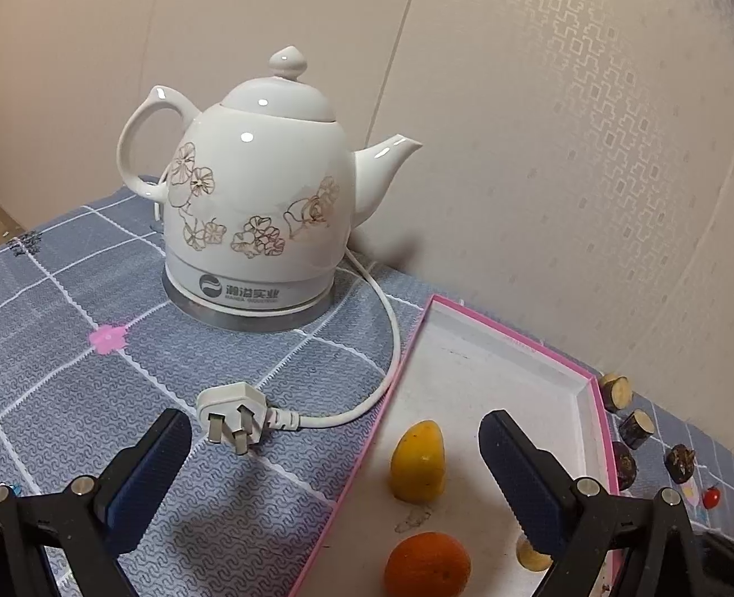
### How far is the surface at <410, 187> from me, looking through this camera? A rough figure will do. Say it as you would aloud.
Three hundred fifty-three millimetres.

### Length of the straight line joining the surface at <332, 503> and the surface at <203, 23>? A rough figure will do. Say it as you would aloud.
Five hundred thirty millimetres.

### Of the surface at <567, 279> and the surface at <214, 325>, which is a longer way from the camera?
The surface at <567, 279>.

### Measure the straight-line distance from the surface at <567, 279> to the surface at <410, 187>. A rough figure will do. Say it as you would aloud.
Two hundred millimetres.

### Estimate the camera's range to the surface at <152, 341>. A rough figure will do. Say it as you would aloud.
Two hundred three millimetres.

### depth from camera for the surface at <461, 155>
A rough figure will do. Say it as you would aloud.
Three hundred twenty millimetres.

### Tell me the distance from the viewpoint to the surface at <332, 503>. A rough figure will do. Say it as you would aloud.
One hundred fifty-seven millimetres.

